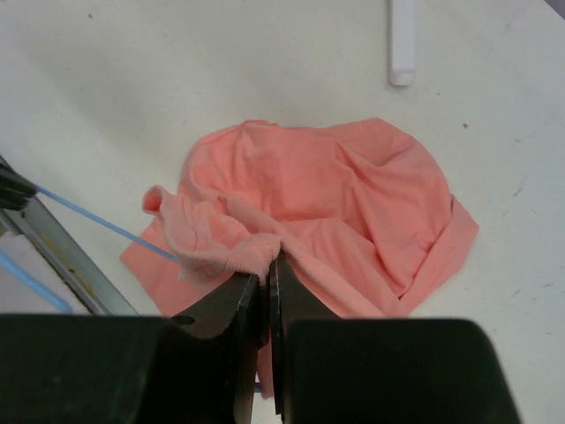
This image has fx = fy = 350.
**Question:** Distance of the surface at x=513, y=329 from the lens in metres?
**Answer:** 0.438 m

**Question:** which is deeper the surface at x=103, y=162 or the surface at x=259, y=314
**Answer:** The surface at x=103, y=162

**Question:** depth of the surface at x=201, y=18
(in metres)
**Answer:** 0.469 m

